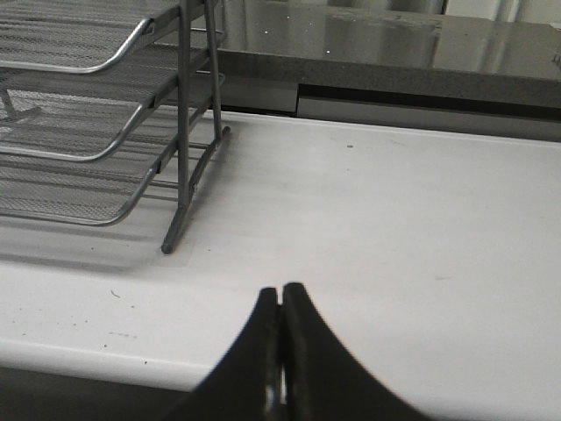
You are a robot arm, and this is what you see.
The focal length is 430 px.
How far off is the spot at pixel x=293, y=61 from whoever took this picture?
Roughly 64.5 centimeters
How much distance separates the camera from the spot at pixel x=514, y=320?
Roughly 34.4 centimeters
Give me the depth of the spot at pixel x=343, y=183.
Roughly 51.6 centimeters
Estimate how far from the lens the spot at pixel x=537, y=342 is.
Roughly 32.7 centimeters
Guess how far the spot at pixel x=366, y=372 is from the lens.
Roughly 7.3 centimeters
